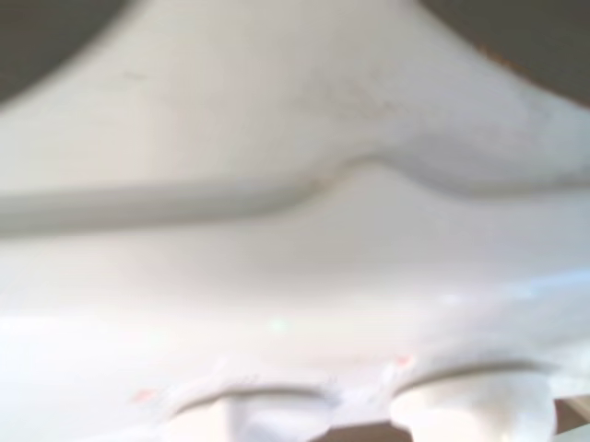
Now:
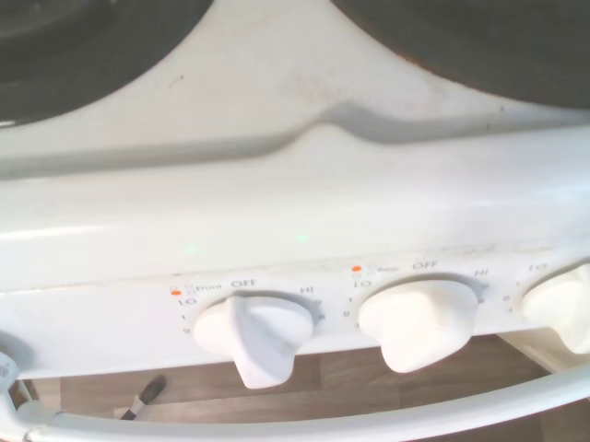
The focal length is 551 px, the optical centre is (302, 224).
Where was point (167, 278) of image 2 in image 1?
[126, 381]
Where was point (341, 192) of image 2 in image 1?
[399, 275]
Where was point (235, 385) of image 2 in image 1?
hidden
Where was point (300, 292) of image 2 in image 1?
[318, 383]
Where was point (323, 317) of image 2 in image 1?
[342, 404]
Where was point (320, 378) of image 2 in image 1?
hidden
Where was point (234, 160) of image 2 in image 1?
[232, 221]
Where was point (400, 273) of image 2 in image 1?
[460, 361]
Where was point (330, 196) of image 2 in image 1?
[381, 280]
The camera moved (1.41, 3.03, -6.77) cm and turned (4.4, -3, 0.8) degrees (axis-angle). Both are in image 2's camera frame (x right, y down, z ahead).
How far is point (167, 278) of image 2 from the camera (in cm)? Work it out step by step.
Same point in image 1: (126, 381)
Lens distortion: small
Corrected for the turn = (126, 381) rotated by (-4.4, 3, -0.8) degrees = (156, 427)
Parallax in y = 427 − 278 = 149 px
Pixels from centre = 427 − 224 = 203 px
Depth = (focal length × move down − pixels from centre × move ahead) ÷ parallax = (551 × 3.03 − 203 × (-6.77)) ÷ 149 = (1669.53 − (-1374.31)) ÷ 149 = 3043.84 ÷ 149 = 20.4 cm
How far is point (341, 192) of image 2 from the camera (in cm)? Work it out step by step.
Same point in image 1: (399, 275)
Lens distortion: small
Corrected for the turn = (399, 275) rotated by (-4.4, 3, -0.8) degrees = (431, 317)
Parallax in y = 317 − 192 = 125 px
Pixels from centre = 317 − 224 = 93 px
Depth = (focal length × move down − pixels from centre × move ahead) ÷ parallax = (551 × 3.03 − 93 × (-6.77)) ÷ 125 = (1669.53 − (-629.61)) ÷ 125 = 2299.14 ÷ 125 = 18.4 cm
